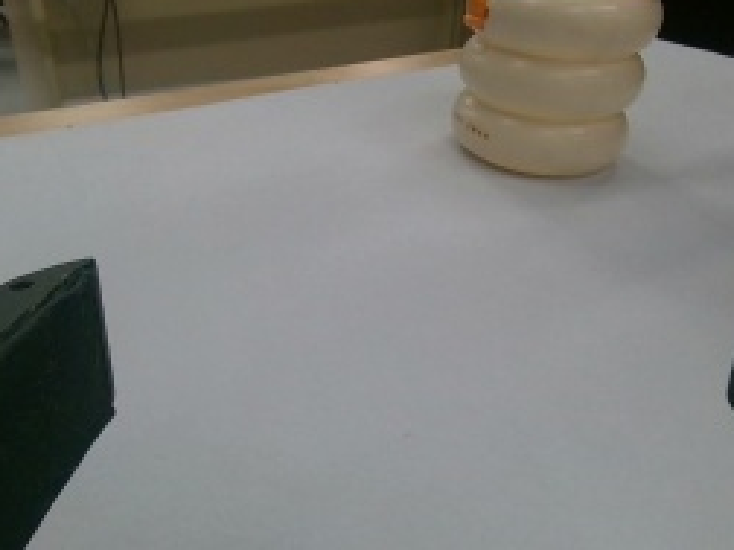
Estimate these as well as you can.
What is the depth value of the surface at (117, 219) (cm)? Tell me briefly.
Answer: 29.3 centimeters or so.
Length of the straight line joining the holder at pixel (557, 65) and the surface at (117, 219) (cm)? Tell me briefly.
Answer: roughly 23.2 centimeters
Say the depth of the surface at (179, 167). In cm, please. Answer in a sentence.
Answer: The depth is 34.5 centimeters.
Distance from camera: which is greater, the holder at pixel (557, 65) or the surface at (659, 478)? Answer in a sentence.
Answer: It would be the holder at pixel (557, 65).
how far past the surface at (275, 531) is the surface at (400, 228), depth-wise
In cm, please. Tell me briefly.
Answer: 13.8 centimeters, approximately.
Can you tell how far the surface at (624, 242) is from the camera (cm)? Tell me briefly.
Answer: 30.1 centimeters, roughly.
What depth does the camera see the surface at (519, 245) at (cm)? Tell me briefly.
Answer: Roughly 29.4 centimeters.
